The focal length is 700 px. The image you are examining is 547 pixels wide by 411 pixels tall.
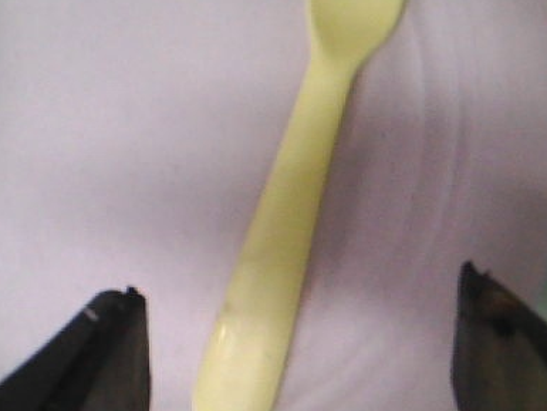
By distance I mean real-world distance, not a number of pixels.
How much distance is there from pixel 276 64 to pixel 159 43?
0.108 ft

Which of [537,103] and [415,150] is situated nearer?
[537,103]

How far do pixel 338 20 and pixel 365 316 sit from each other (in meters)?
0.082

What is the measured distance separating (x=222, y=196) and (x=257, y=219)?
13 millimetres

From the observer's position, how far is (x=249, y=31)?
19.0cm

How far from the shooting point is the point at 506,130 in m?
0.178

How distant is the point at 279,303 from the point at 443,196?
0.054 m

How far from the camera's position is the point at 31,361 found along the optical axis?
92 mm

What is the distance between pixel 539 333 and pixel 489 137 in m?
0.097

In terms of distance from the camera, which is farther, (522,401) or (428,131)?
(428,131)

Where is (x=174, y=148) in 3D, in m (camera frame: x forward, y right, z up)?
(0.196, -0.028, 0.016)

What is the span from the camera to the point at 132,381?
10.9 centimetres

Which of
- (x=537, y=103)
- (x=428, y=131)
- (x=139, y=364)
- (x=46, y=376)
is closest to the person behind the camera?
(x=46, y=376)

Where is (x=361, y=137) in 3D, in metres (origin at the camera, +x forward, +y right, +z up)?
(0.193, 0.025, 0.019)

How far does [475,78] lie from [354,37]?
3.4cm

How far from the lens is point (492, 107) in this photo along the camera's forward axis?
0.591ft

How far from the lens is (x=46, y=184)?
0.650 ft

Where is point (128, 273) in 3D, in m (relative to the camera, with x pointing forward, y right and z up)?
(0.201, -0.041, -0.019)

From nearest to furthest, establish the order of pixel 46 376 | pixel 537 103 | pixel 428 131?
pixel 46 376, pixel 537 103, pixel 428 131

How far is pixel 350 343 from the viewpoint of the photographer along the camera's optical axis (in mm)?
200

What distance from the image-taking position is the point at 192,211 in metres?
0.198

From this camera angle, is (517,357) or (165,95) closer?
(517,357)

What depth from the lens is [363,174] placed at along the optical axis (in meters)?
0.194
